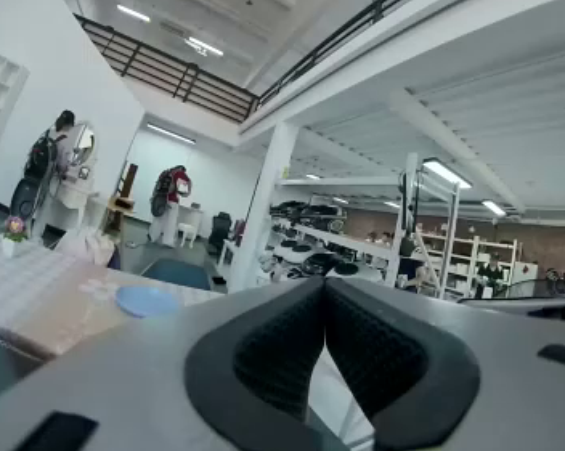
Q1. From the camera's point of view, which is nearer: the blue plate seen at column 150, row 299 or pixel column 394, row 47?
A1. Should be the blue plate seen at column 150, row 299.

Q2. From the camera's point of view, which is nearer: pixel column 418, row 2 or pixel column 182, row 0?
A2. Should be pixel column 418, row 2.

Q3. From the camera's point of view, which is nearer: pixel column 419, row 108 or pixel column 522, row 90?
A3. Should be pixel column 522, row 90.

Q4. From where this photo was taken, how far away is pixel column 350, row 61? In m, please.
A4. Maybe 1.72 meters.

